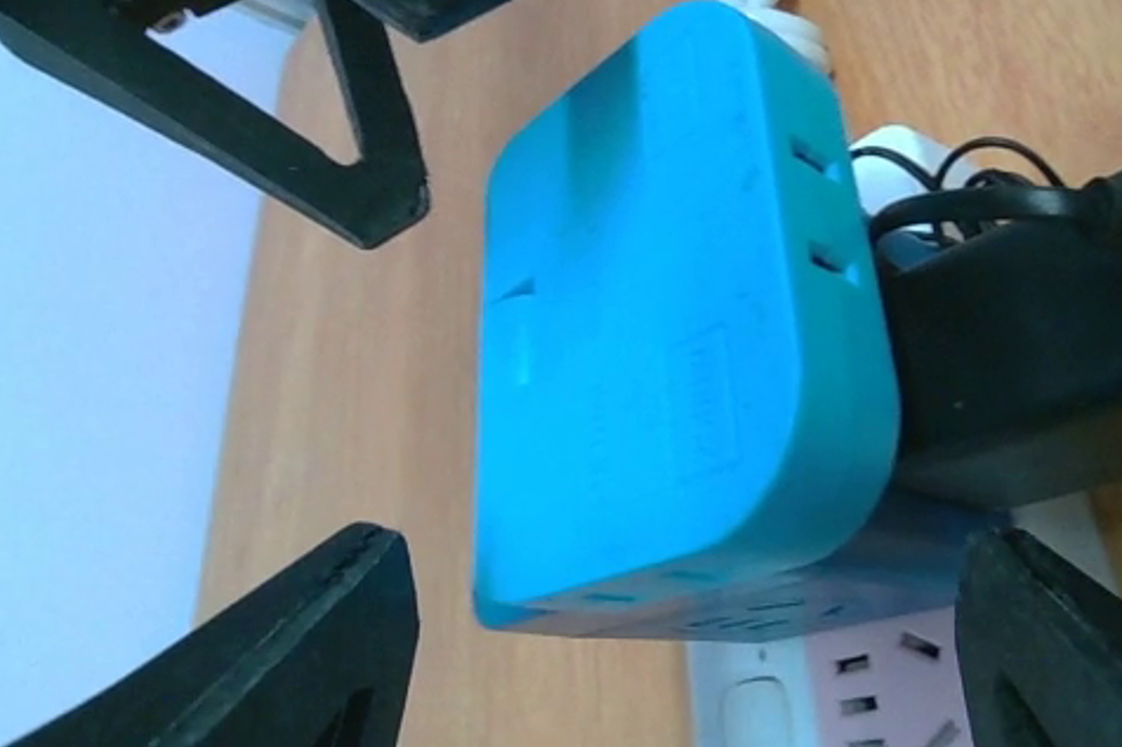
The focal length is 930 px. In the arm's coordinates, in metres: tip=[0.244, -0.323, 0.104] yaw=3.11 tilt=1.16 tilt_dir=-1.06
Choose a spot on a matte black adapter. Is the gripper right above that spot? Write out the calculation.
Matte black adapter: at (1113, 324)
Going straight down, the gripper lands at: (689, 581)
Offset right in the picture ≈ 0.035 m
Offset up in the picture ≈ 0.027 m
Picture right, in the arm's axes = (cos(yaw), sin(yaw)) = (cos(3.11), sin(3.11)) = (-1.000, 0.032)
Picture up, in the arm's axes = (-sin(yaw), cos(yaw)) = (-0.032, -1.000)
Move = offset right × picture right + offset up × picture up = 0.035 × (-1.000, 0.032) + 0.027 × (-0.032, -1.000) = (-0.036, -0.026) m
Target = tip + move = (0.244, -0.323) + (-0.036, -0.026) = (0.208, -0.349) m
Distance to move = √((-0.036)² + (-0.026)²) = 0.044 m
Lined up (within 0.02 m)? 0.044 ≥ 0.02, so no
